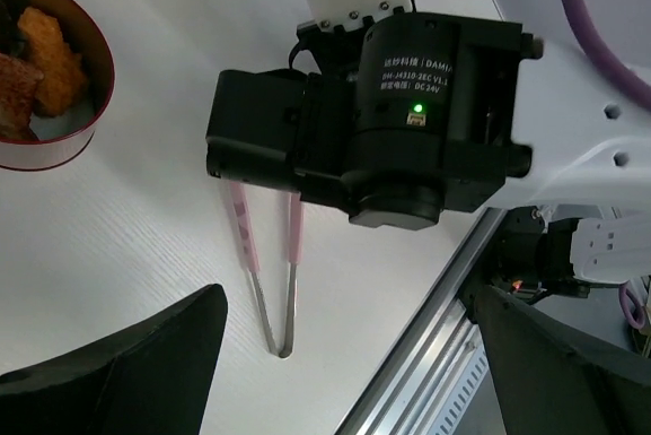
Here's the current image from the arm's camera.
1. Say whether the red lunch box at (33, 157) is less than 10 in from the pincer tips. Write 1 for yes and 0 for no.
1
